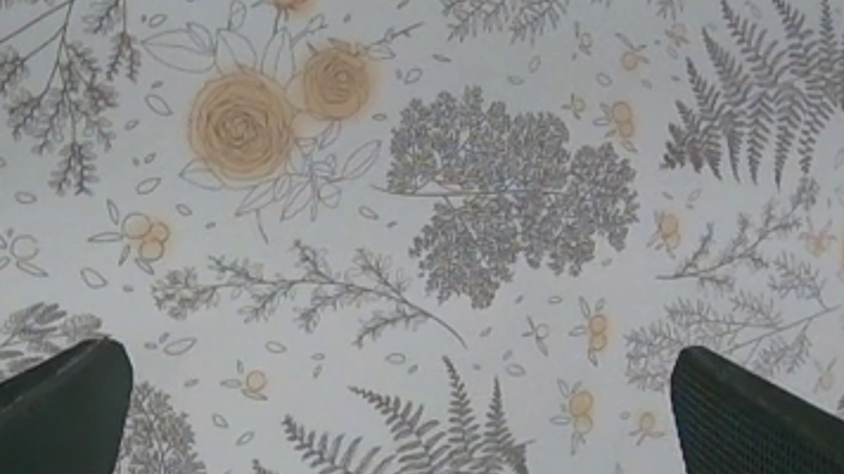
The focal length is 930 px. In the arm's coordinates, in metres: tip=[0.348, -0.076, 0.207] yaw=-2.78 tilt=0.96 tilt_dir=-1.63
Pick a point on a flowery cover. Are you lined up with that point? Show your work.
Flowery cover: at (416, 53)
Where the gripper would land if lowered vertically: (110, 284)
Gap right in the image ~ 0.117 m
Gap up in the image ~ 0.088 m
Image right, in the arm's axes = (cos(yaw), sin(yaw)) = (cos(-2.78), sin(-2.78)) = (-0.935, -0.354)
Image up, in the arm's axes = (-sin(yaw), cos(yaw)) = (0.354, -0.935)
Move = gap right * image right + gap up * image up = 0.117 * (-0.935, -0.354) + 0.088 * (0.354, -0.935) = (-0.078, -0.124) m
Target = tip + move = (0.348, -0.076) + (-0.078, -0.124) = (0.270, -0.200) m
Distance to move = sqrt((-0.078)**2 + (-0.124)**2) = 0.146 m
Lined up (within 0.02 m)? 0.146 >= 0.02, so no
